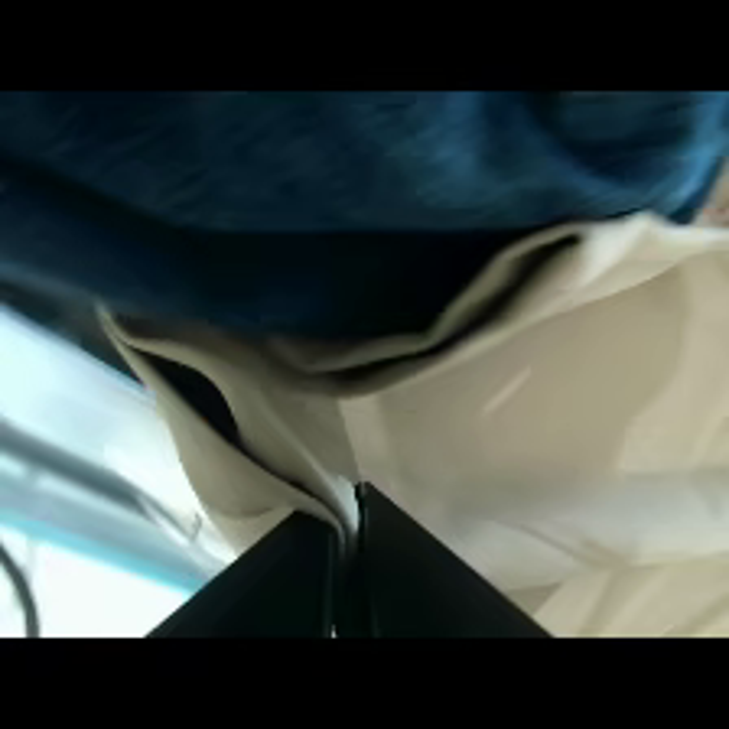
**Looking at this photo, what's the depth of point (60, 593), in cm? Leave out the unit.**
26.8

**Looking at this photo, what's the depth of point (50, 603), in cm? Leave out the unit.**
26.8

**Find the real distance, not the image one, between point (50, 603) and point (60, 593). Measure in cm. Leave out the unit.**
0.5

